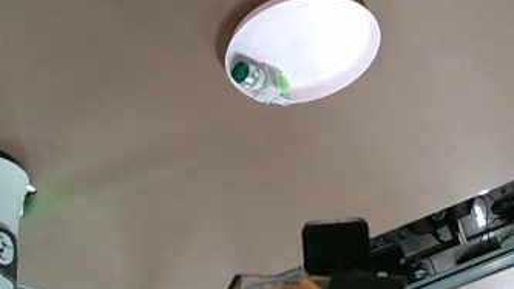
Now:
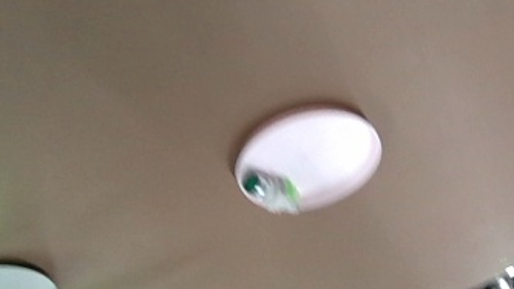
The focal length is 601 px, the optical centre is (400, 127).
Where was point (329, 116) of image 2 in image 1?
[326, 1]
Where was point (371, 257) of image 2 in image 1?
[360, 162]
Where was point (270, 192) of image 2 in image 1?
[260, 82]
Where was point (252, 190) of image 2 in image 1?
[240, 80]
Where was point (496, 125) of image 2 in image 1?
[501, 25]
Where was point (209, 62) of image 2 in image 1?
out of view
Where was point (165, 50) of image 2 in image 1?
out of view
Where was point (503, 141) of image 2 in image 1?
[507, 43]
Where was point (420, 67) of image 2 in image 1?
out of view
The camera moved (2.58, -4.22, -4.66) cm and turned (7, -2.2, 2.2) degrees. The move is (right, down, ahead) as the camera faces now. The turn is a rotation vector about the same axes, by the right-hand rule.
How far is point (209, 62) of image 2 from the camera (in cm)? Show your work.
Match in image 1: out of view, so can't triangulate
Estimated depth ≈ 60.4 cm
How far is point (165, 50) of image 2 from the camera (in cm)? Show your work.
Match in image 1: out of view, so can't triangulate
Estimated depth ≈ 57.6 cm
